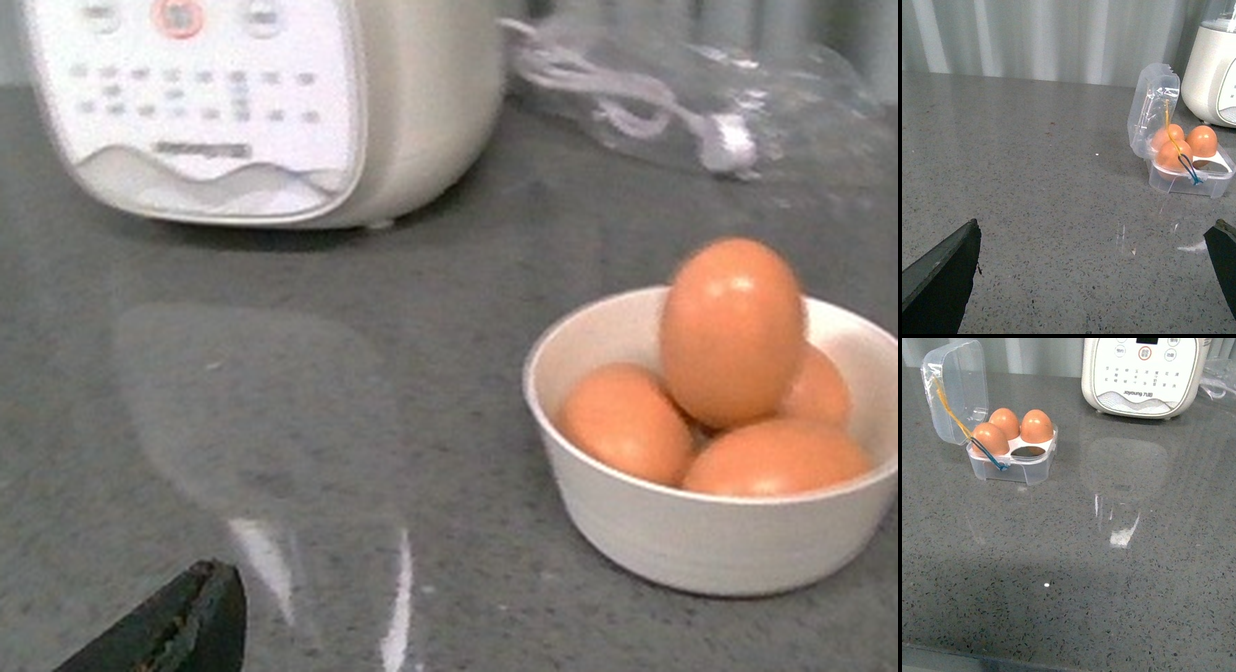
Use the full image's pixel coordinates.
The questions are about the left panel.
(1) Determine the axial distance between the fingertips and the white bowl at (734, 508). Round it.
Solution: 13 centimetres.
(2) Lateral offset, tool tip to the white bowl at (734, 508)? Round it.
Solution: 3 centimetres right.
